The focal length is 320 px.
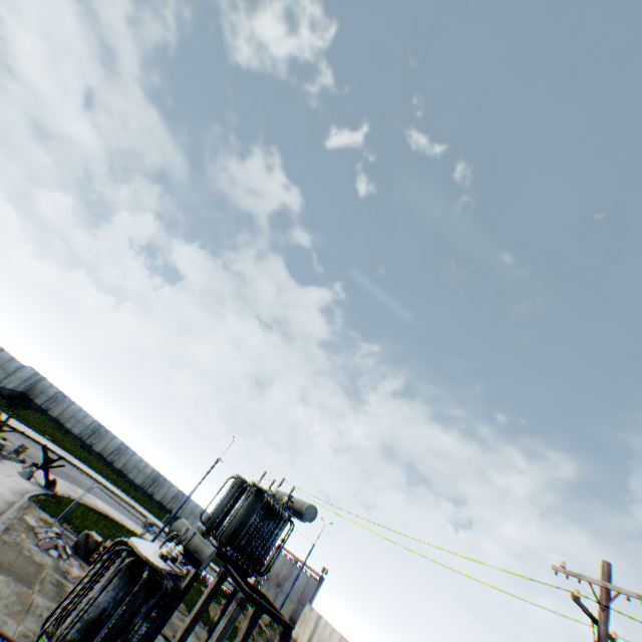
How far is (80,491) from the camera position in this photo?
24203 millimetres

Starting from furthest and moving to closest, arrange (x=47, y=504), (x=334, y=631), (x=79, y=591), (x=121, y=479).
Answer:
(x=121, y=479) → (x=334, y=631) → (x=47, y=504) → (x=79, y=591)

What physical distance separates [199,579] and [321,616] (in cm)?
1330

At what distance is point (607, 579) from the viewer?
8.30m

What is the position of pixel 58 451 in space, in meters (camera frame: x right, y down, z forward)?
(-24.80, 12.37, 30.34)

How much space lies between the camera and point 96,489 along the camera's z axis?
29734 mm

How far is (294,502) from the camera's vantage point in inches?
662

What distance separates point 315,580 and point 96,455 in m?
33.4

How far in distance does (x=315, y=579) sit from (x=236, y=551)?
27020 mm

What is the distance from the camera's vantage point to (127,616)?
8750 millimetres

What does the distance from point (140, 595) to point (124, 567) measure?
36.8 inches

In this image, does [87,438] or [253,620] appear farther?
[87,438]

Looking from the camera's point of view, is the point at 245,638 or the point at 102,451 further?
the point at 102,451

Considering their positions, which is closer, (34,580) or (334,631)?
(34,580)

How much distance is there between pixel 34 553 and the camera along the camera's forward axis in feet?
39.9

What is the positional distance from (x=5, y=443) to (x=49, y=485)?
359 centimetres

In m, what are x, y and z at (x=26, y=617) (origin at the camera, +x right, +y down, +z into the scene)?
(-8.25, 8.31, 9.00)

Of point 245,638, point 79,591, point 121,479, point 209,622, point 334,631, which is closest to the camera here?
point 79,591

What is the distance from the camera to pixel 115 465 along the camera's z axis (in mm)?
45312

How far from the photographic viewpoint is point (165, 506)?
47.2m

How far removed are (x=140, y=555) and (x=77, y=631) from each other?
1872 millimetres

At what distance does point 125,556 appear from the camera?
9039mm

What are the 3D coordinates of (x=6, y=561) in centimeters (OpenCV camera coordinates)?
(-1029, 786, 1051)
